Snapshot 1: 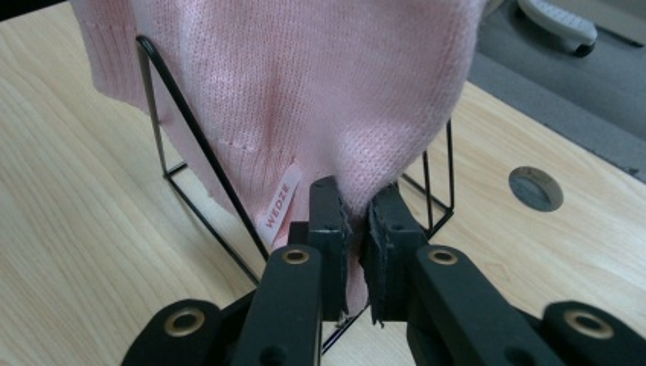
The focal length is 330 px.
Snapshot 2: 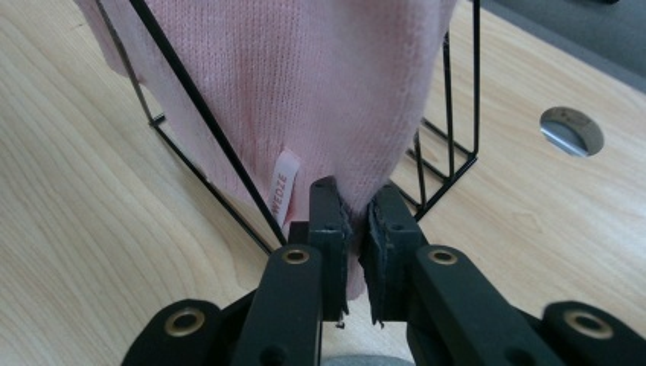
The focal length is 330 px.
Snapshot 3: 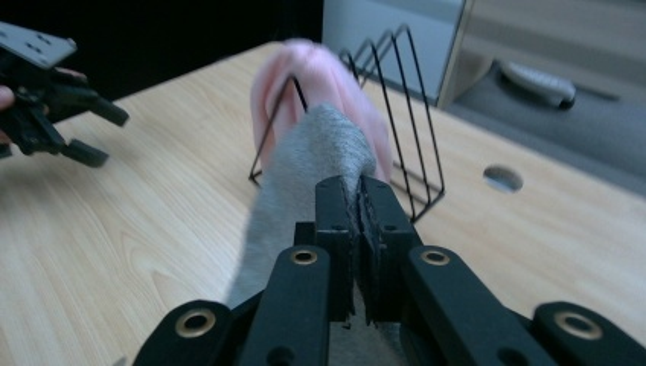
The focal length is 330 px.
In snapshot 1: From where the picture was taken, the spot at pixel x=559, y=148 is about 33.3 cm away.
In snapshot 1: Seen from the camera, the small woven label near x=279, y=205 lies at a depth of 15.5 cm.
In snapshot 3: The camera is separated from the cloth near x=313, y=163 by 13.0 cm.
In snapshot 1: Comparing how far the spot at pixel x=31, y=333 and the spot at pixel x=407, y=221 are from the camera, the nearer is the spot at pixel x=407, y=221.
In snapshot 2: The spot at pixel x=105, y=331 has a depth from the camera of 18.5 cm.
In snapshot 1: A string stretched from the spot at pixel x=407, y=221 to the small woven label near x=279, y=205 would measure 8.5 cm.
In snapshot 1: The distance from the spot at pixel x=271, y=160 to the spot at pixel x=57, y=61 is 35.0 cm.
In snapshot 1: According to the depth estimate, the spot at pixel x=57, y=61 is 35.1 cm from the camera.
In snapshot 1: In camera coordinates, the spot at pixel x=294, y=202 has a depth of 14.5 cm.
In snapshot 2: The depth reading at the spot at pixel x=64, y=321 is 18.7 cm.
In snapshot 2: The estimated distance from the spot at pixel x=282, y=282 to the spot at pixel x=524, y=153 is 25.5 cm.
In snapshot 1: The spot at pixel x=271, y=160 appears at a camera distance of 14.9 cm.
